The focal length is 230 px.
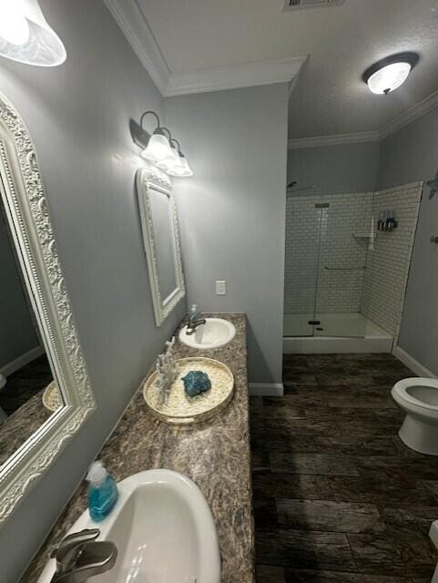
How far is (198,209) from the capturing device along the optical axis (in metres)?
1.75

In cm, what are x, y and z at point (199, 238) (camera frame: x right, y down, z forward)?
(-15, -42, 180)

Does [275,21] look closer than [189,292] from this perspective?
Yes

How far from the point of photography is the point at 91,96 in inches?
32.0

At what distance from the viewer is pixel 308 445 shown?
5.40ft

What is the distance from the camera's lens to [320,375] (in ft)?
7.82

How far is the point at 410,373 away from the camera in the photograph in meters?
2.36

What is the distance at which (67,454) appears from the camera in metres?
0.67

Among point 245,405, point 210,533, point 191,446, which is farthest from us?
point 245,405

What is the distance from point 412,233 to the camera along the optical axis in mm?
2338

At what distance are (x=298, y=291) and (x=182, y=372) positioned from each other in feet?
8.31

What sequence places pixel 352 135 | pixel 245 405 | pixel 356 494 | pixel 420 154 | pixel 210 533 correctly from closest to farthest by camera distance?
pixel 210 533 → pixel 245 405 → pixel 356 494 → pixel 420 154 → pixel 352 135

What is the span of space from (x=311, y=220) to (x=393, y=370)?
2.01m

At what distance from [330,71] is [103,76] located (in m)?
1.49

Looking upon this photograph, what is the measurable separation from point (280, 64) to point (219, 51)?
1.26ft

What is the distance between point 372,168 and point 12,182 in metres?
3.64

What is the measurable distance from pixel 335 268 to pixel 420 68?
81.5 inches

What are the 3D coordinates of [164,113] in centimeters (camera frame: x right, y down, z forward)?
(-38, -124, 158)

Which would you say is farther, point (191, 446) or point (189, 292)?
point (189, 292)

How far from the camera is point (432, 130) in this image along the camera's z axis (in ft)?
6.73

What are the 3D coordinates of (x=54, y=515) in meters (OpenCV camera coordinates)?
(-0.44, 0.60, 0.61)

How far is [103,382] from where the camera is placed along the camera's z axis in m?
0.84
